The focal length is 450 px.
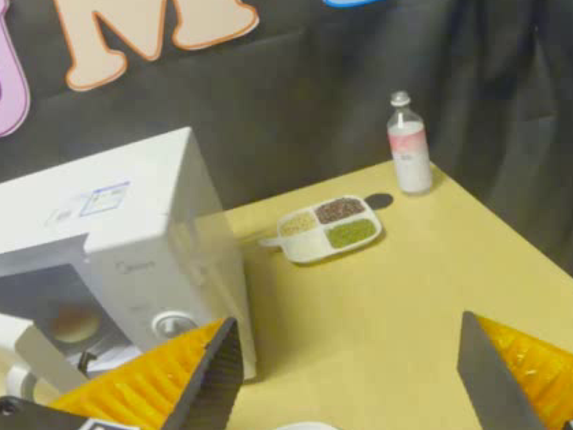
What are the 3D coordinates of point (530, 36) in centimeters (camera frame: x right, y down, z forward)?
(55.2, -44.8, 80.4)

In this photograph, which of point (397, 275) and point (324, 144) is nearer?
point (397, 275)

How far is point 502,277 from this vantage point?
0.534 meters

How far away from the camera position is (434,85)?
836 millimetres

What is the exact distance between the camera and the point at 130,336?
0.436 metres

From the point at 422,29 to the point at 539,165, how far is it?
49.6 cm

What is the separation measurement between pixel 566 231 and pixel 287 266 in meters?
0.806

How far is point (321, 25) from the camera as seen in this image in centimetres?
75.4

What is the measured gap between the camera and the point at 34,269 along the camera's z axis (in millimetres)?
404

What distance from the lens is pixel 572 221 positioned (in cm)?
98.8

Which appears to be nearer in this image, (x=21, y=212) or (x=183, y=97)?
(x=21, y=212)

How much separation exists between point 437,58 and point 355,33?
0.183m

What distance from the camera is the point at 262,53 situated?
0.769 m

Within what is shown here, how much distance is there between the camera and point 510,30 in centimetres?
78.9

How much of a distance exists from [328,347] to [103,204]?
1.082 feet

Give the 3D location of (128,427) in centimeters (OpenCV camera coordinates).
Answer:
(-3.7, 5.6, 8.4)

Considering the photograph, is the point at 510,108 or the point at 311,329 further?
the point at 510,108

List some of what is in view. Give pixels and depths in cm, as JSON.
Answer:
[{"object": "desk", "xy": [411, 310], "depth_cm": 54.7}]
